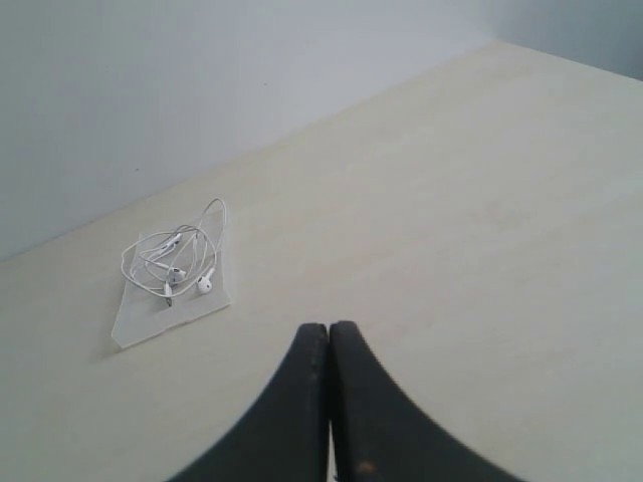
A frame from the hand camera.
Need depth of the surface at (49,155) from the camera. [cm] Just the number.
64.0

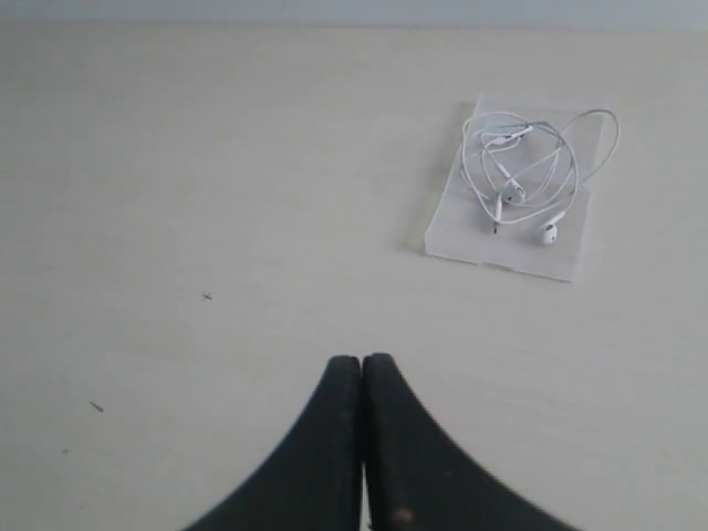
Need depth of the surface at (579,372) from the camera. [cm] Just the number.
34.4

